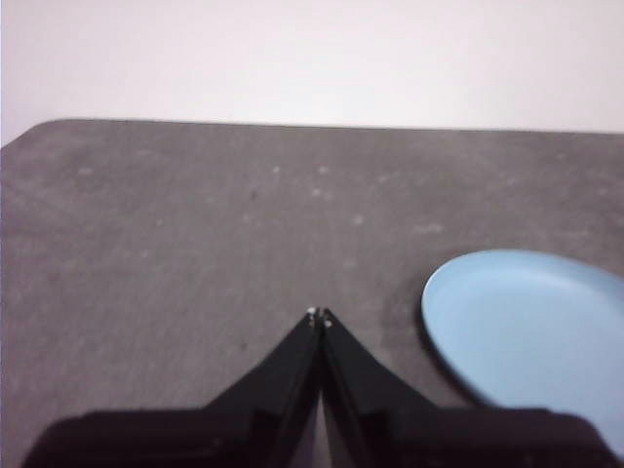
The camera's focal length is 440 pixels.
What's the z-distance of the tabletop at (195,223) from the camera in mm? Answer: Close to 461 mm.
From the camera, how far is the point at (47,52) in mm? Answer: I'd estimate 675 mm.
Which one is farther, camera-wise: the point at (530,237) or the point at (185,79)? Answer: the point at (185,79)
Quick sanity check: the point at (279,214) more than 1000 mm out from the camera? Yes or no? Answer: No.
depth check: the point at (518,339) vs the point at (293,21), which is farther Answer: The point at (293,21) is the more distant one.
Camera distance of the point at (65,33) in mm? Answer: Approximately 664 mm.
